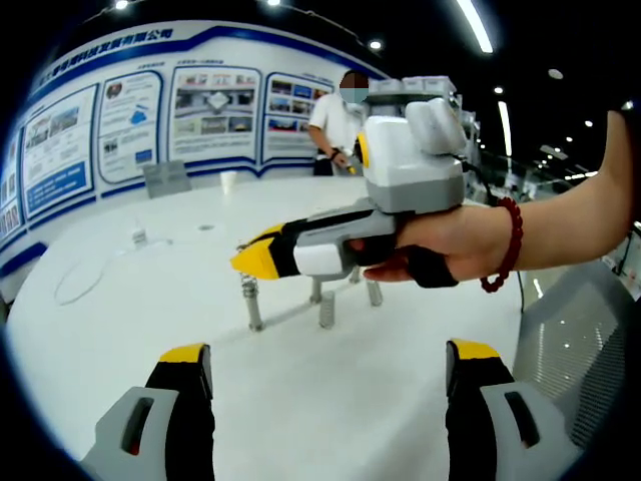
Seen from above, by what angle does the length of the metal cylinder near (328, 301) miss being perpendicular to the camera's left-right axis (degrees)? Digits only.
1
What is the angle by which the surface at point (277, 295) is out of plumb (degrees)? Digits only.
90
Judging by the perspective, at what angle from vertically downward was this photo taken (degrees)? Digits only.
66
